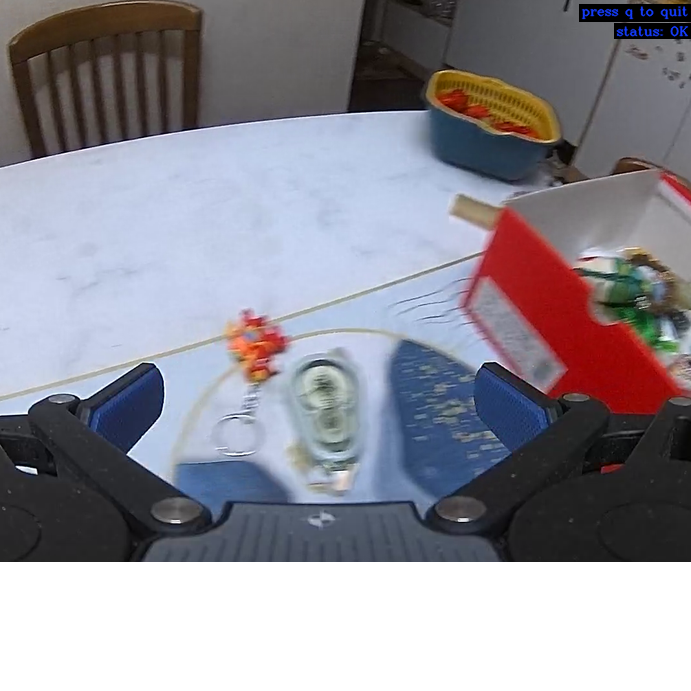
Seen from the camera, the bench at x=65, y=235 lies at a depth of 39.4 cm.
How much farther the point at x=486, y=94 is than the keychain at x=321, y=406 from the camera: 32.1 cm.
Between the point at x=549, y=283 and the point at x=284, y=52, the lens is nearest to the point at x=549, y=283.
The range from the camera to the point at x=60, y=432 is 7.9 cm.
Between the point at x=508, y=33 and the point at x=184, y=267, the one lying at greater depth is the point at x=508, y=33.
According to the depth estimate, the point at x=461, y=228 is 49.5 cm from the camera.
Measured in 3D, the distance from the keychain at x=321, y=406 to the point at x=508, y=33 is 245.7 cm.
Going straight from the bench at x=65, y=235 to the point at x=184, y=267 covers 12.6 cm.
